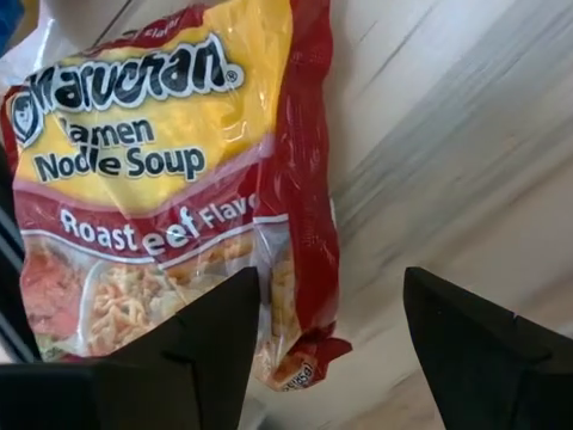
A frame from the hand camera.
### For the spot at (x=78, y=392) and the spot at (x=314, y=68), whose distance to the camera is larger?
The spot at (x=314, y=68).

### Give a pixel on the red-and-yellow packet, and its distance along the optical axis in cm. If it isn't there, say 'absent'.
(x=167, y=179), 10.9 cm

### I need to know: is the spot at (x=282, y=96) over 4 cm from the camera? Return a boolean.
True

